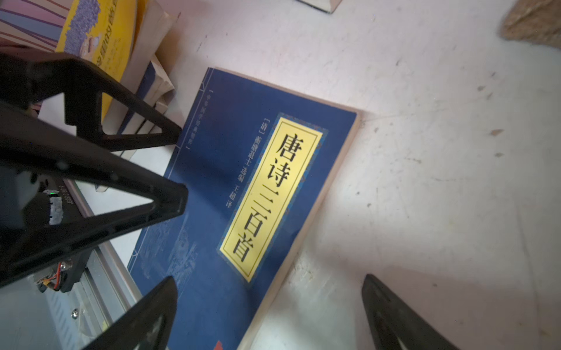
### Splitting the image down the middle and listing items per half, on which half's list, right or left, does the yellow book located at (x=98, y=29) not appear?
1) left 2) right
2

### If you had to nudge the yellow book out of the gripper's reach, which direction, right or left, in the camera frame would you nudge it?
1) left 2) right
1

